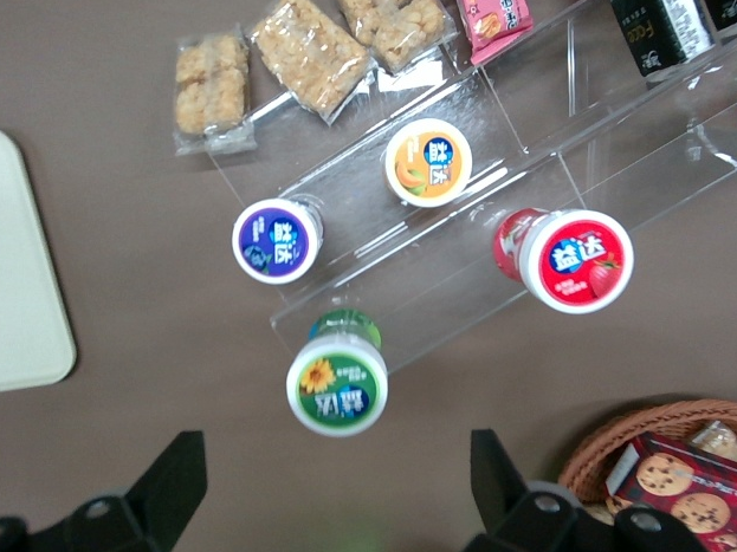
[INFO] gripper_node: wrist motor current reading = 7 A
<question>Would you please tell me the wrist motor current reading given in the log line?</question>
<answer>The wrist motor current reading is 7 A.</answer>
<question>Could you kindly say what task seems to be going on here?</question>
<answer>Sorting or arranging small packaged items</answer>
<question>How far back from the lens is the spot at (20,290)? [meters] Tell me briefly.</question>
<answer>Roughly 0.471 m from the viewpoint.</answer>
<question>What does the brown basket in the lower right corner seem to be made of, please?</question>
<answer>Woven wicker or rattan</answer>
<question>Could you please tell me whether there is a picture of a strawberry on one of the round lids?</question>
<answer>Yes, there is.</answer>
